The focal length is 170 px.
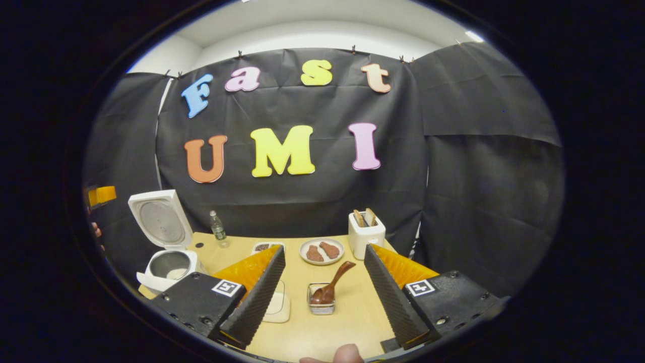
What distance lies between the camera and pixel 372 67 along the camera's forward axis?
85.0 cm

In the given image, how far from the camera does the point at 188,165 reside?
2.438 ft

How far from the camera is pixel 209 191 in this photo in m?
0.811

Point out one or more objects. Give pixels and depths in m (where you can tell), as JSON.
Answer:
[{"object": "small water bottle", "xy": [217, 228]}, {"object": "open rice cooker", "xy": [169, 269]}, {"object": "small clear container", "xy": [323, 307]}, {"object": "plate", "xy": [321, 250], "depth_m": 0.669}, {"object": "white holder", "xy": [366, 234], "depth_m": 0.558}]

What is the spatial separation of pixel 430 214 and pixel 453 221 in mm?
205

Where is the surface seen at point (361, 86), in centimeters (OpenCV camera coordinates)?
(24.9, -73.2, 86.1)

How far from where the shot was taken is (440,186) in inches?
32.29

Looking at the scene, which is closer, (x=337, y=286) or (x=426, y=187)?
(x=337, y=286)

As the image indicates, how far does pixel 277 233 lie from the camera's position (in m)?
0.903

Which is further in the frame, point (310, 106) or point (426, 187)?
point (426, 187)

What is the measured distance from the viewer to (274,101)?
2.679ft

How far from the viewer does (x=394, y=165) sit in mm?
927

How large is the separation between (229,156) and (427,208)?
4.311 ft

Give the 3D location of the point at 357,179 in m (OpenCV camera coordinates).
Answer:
(0.191, -0.034, 0.913)

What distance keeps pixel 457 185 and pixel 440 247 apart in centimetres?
45.5

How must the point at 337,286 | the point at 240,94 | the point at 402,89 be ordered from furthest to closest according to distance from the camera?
1. the point at 402,89
2. the point at 240,94
3. the point at 337,286

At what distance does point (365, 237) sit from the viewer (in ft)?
1.845

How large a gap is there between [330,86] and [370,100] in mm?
276
